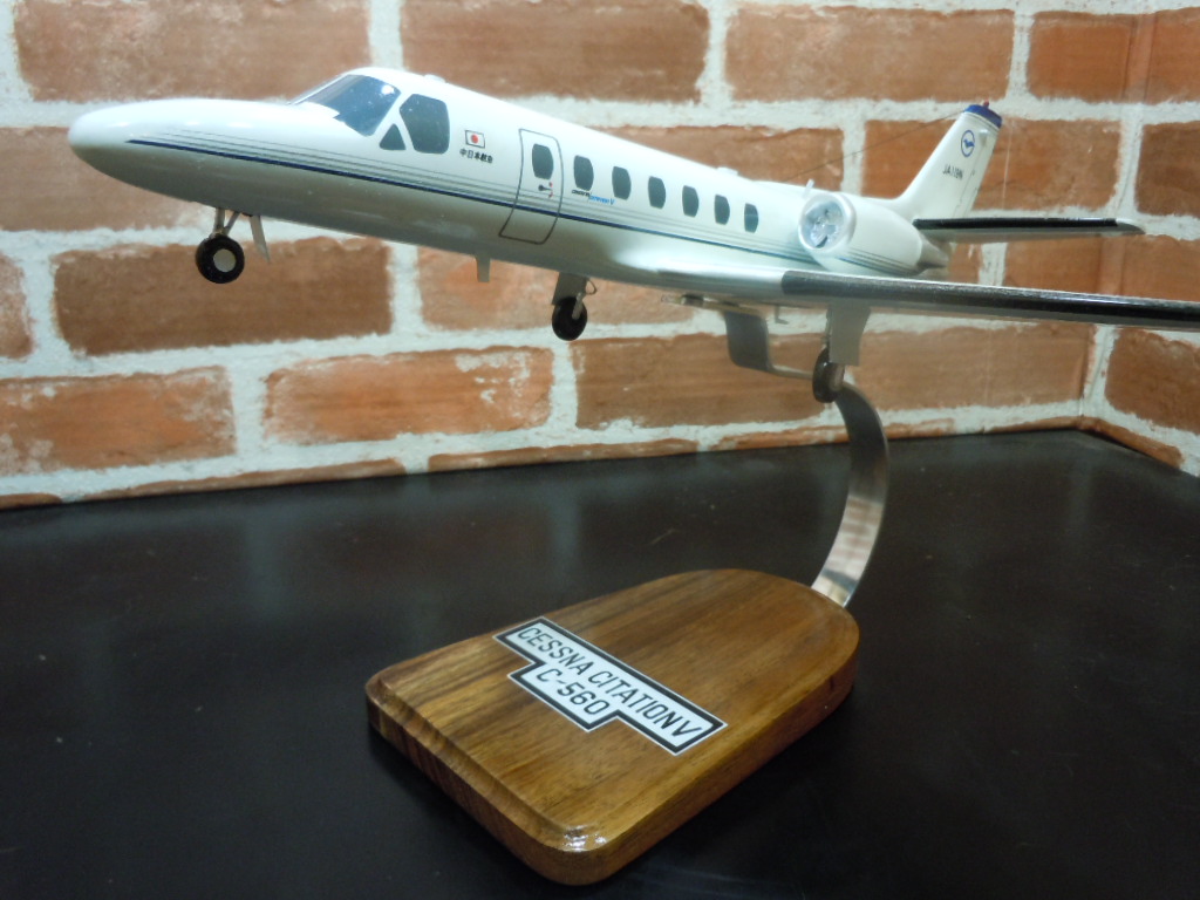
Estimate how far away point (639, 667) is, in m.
0.31
